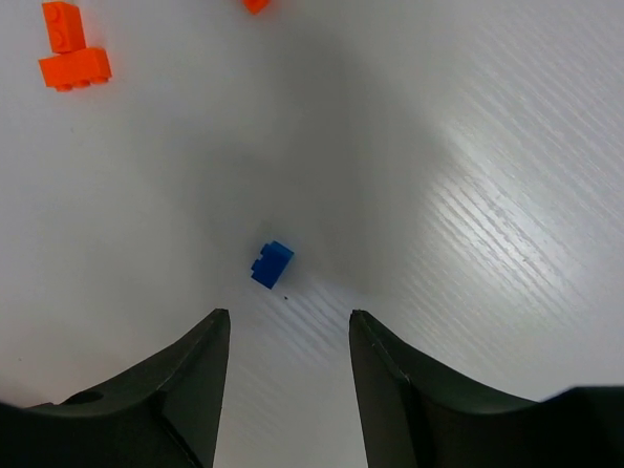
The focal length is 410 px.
> If a laser dot intended for the orange lego at pixel (59, 34) fell on the small blue lego at pixel (269, 268), would the dot be off to the right or left of where it should be? Return JSON.
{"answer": "right"}
> To pan the camera from the small blue lego at pixel (269, 268) toward the orange lego at pixel (59, 34), which way should it turn, left or right? Return JSON.
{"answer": "left"}
